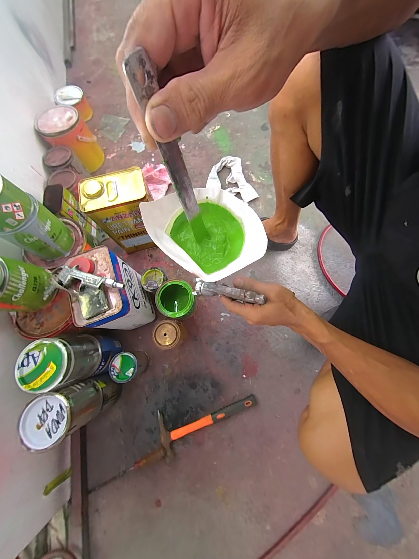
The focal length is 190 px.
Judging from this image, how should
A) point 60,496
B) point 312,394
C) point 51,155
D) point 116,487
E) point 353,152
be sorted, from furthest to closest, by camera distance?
point 51,155 → point 116,487 → point 60,496 → point 312,394 → point 353,152

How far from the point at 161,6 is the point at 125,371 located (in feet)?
1.96

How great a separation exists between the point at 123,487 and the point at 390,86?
3.234ft

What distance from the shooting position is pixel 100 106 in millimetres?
963

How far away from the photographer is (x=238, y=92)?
0.12m

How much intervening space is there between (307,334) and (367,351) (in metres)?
0.08

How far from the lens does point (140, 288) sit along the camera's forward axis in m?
0.57

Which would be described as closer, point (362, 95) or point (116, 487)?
point (362, 95)

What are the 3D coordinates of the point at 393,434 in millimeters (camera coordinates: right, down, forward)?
(284, 239, 291)

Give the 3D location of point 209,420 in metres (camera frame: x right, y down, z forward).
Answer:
(-0.001, 0.398, 0.532)

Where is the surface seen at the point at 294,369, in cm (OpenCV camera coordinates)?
(25.8, 27.6, 57.6)

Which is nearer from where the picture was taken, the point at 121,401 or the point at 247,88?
the point at 247,88

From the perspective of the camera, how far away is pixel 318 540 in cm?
48.3

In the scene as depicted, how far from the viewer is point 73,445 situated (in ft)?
1.74

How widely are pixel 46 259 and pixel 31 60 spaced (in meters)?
1.08

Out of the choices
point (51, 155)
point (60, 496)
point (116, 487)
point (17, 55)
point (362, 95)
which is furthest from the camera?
point (17, 55)

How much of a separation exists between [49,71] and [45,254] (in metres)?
1.13

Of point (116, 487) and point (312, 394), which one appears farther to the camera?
point (116, 487)

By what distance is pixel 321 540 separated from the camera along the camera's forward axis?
1.585 ft

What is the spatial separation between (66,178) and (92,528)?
1040 millimetres

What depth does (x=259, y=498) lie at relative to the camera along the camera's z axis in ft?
1.63

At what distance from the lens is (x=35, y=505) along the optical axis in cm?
41.2

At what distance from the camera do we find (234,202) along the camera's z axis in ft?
0.76
